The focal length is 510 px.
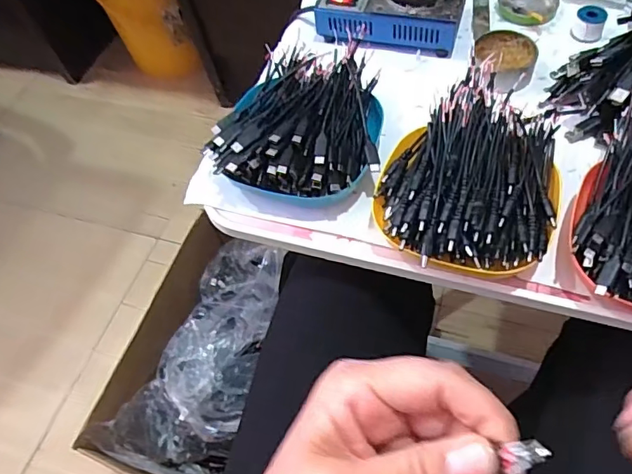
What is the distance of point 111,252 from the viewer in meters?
1.110

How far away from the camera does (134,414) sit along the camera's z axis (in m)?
0.721

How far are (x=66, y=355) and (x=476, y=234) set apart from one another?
2.938 ft

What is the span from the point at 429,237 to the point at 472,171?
0.067 metres

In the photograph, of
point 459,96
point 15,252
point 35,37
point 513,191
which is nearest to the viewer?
point 513,191

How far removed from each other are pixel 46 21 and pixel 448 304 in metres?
1.175

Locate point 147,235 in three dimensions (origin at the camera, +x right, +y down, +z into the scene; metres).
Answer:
(-0.354, -0.004, 1.114)

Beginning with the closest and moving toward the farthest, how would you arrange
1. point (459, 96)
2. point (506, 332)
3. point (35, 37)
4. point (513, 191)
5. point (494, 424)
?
point (494, 424) < point (513, 191) < point (459, 96) < point (506, 332) < point (35, 37)

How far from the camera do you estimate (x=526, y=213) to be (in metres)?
0.366

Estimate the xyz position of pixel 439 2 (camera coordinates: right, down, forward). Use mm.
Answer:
(128, -243, 519)

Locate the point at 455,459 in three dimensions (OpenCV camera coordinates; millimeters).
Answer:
(50, 80, 181)

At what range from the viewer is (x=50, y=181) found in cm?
128.9

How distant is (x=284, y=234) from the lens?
1.427ft

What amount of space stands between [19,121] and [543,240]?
4.743 feet

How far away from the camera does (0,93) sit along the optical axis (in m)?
1.445

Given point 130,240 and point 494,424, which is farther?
point 130,240

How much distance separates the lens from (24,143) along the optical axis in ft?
4.471

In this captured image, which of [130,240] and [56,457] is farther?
[130,240]

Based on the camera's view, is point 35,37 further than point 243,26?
Yes

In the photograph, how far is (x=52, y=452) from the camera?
3.018ft

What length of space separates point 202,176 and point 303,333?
17.7 cm

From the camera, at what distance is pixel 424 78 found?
52.4 centimetres

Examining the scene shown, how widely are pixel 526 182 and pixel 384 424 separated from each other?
0.825ft
